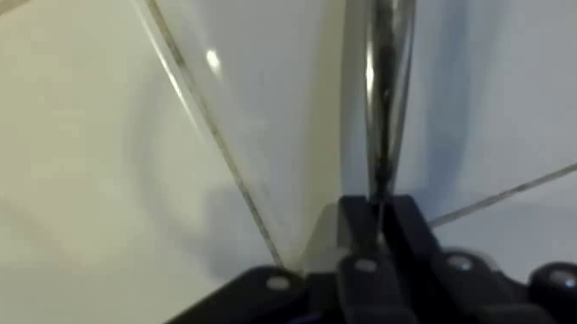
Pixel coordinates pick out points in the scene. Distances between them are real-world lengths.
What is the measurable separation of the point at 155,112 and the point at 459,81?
85 millimetres

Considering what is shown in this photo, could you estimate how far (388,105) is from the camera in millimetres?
158

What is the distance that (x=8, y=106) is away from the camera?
0.178 meters

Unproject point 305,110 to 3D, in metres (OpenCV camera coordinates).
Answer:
(0.005, -0.015, 0.176)

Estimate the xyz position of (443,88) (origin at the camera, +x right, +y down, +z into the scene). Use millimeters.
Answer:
(42, -20, 173)

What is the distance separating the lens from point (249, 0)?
0.553ft

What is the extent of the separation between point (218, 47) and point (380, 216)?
0.063m

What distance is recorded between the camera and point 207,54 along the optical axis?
173 mm

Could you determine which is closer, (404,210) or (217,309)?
(217,309)

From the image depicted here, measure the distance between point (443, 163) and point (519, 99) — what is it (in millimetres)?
26

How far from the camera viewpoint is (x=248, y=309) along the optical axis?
0.365 ft

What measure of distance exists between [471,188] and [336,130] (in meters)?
0.042

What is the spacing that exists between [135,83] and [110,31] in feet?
0.052

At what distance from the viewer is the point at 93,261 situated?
19.0 cm

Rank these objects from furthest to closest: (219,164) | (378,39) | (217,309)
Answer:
(219,164)
(378,39)
(217,309)

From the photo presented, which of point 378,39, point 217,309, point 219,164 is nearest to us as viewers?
point 217,309

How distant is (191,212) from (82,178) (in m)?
0.033

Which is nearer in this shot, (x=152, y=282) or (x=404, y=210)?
(x=404, y=210)

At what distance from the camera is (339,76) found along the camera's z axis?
0.173 meters

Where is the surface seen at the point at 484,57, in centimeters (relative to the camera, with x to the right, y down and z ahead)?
(5.3, -2.8, 17.1)

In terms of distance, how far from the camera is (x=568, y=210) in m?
0.181

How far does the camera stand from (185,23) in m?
0.171
